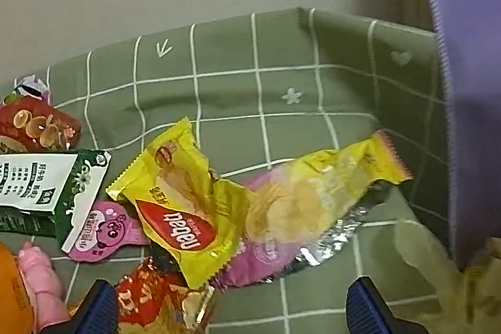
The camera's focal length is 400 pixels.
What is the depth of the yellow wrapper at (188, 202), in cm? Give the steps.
Physical size ≈ 5.9 cm
Edge pixels: (149, 237), (217, 178)
Size in the image = √((217 − 149)² + (237 − 178)²) = 90 px
Depth = focal length × physical size / size in the image = 400 × 5.9 / 90 = 26.2 cm
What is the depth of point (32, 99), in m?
0.329
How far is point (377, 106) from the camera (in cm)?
26.3
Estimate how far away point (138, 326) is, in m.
0.210
